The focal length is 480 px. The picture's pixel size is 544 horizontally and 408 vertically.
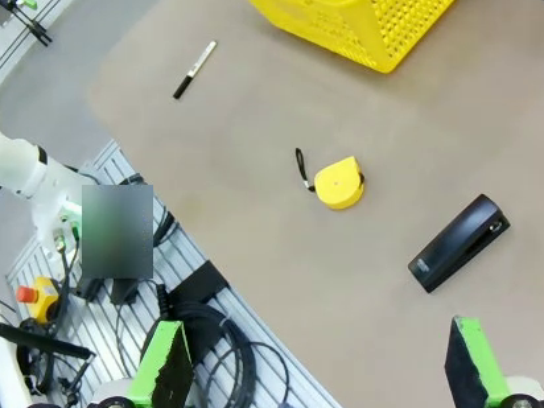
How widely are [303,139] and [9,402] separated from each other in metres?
0.846

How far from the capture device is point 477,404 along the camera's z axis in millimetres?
104

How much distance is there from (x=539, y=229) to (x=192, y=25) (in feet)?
2.611

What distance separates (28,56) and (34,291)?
3.560 metres

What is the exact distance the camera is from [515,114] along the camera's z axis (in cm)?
53.0

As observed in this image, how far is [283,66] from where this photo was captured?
2.514 ft

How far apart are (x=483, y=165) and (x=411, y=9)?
0.230m

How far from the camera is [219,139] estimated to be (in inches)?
30.04

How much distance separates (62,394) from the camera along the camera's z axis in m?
0.819

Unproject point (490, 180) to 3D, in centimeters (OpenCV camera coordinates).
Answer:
(25.2, -2.6, 51.4)

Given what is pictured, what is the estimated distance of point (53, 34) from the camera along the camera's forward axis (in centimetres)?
364.9

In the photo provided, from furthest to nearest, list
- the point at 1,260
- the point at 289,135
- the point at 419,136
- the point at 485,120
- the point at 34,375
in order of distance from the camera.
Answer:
the point at 1,260 > the point at 34,375 > the point at 289,135 > the point at 419,136 > the point at 485,120

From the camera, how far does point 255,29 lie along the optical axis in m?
0.849

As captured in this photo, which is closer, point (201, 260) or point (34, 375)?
point (201, 260)

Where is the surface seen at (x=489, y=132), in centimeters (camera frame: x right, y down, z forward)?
(26.4, -8.6, 53.8)

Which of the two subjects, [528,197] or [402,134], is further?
[402,134]

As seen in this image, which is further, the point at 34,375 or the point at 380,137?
the point at 34,375

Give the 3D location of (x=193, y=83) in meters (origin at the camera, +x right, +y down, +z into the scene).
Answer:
(-0.149, -0.222, 0.866)

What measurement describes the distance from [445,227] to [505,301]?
0.102m

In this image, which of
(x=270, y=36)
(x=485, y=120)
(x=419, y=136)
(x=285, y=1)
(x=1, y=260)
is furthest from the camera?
(x=1, y=260)

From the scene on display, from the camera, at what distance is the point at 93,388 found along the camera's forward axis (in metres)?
0.863

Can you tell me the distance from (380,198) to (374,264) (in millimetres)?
85

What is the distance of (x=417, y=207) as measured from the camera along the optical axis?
546 mm
